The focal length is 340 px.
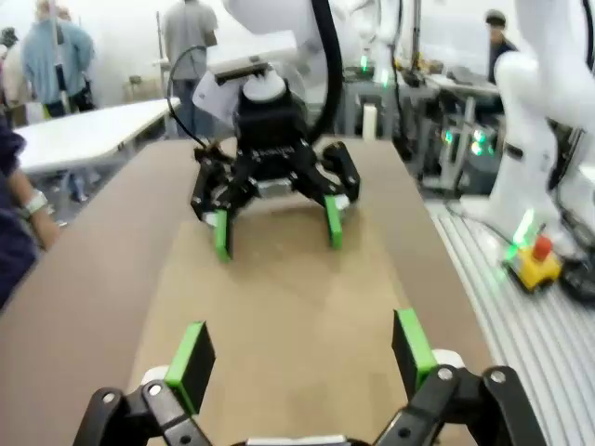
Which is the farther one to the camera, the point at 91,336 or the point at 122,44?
the point at 122,44

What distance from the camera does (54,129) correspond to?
3.453 feet

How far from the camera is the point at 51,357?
11.01 inches

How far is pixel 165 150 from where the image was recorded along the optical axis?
0.745m

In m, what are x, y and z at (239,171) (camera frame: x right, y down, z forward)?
(-0.057, -0.054, 0.319)

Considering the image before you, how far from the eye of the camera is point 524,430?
0.066 metres

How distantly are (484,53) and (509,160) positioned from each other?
5.981 ft

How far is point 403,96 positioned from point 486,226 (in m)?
1.603

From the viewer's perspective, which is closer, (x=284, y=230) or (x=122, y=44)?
(x=284, y=230)

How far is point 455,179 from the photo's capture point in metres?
2.122

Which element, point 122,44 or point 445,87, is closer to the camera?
point 445,87

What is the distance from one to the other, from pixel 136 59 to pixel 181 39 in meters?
1.564

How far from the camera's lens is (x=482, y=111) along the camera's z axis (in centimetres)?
224.8

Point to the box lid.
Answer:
[280,307]

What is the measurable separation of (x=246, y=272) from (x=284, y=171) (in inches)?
4.15

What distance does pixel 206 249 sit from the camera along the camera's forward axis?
0.309 m

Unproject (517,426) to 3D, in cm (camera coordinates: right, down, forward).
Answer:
(6.1, 5.5, 6.8)

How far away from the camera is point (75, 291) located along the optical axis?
36.4cm
